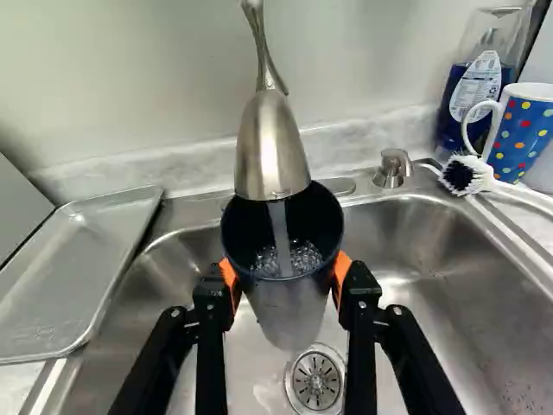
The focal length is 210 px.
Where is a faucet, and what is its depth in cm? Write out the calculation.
Pixel: (390, 169)
Endpoints: (389, 187), (401, 149)
Apparent span = √((401 - 389)² + (187 - 149)²) = 40 px
True span ≈ 7.1 cm
Distance from the camera = focal length × true span / apparent span = 210 × 7.1 / 40 = 37.3 cm
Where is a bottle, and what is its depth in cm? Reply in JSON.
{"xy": [485, 67], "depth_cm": 30.3}
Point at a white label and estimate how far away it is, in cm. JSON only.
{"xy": [479, 86], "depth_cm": 32.1}
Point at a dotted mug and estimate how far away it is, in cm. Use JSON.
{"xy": [504, 146], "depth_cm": 30.9}
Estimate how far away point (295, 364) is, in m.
0.387
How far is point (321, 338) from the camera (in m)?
0.408
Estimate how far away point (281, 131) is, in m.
0.133
